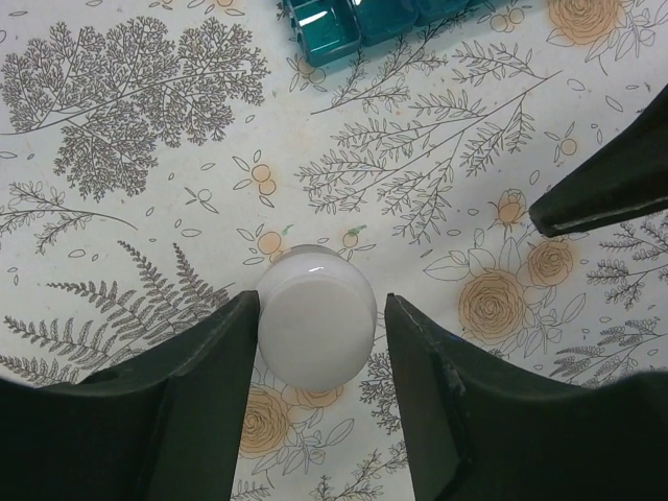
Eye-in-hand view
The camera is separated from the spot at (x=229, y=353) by 0.103m.
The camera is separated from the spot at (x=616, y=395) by 0.036m.
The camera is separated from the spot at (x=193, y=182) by 0.212m.
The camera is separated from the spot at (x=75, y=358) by 0.215m.
